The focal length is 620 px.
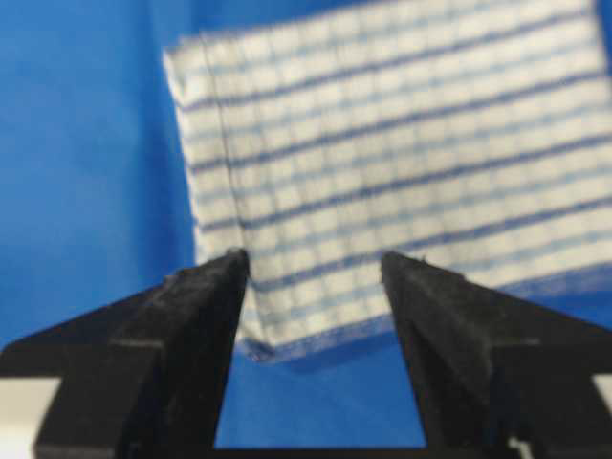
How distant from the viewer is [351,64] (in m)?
0.276

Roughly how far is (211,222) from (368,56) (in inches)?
3.98

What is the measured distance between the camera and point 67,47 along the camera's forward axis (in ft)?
0.965

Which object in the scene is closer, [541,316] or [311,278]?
[541,316]

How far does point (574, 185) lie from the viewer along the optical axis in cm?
25.6

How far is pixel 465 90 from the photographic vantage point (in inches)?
10.56

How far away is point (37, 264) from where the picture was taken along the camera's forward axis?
271mm

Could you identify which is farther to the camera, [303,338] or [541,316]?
[303,338]

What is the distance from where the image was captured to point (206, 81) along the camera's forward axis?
28.1 centimetres

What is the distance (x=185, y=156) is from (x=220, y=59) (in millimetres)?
49

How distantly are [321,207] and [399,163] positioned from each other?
0.124 ft

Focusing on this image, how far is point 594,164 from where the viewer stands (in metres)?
0.257

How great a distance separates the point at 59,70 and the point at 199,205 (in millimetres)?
100

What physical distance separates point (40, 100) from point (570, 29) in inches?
9.47

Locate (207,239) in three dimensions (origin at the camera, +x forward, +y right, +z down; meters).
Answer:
(0.259, -0.040, 0.000)

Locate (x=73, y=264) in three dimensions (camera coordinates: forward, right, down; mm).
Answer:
(268, -99, 11)

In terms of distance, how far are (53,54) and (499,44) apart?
20.5cm

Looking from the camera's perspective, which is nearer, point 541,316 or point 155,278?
point 541,316

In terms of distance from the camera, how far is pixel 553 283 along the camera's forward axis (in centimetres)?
24.9

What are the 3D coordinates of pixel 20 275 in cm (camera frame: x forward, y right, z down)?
(27.2, -12.3, 1.6)

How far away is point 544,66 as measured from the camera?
26.7 cm
